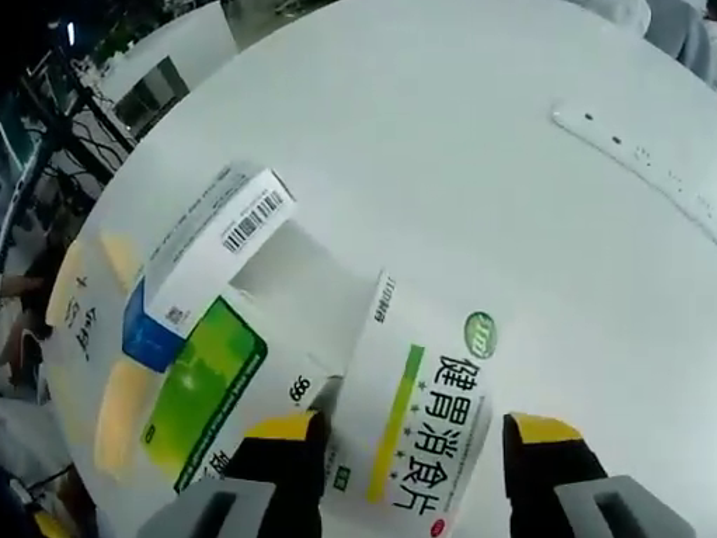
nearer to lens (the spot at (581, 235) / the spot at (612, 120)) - the spot at (581, 235)
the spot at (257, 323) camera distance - 0.138 m
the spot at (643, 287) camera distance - 0.124 m
